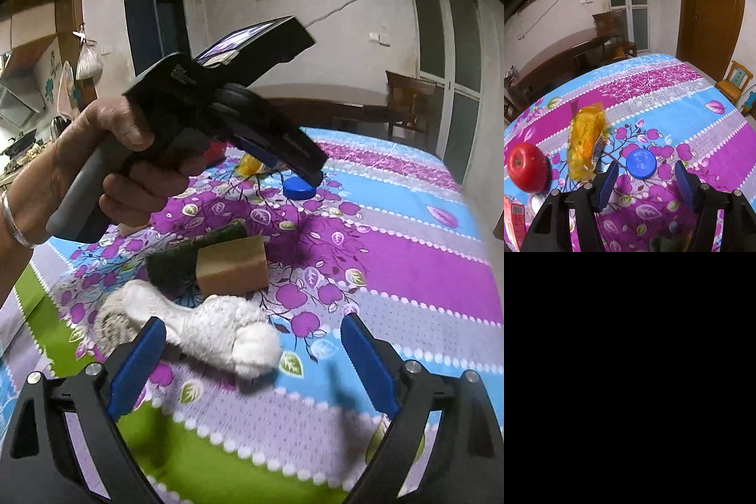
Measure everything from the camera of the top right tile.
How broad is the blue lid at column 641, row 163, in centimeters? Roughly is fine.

4 cm

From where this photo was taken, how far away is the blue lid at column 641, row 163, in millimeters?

147 mm

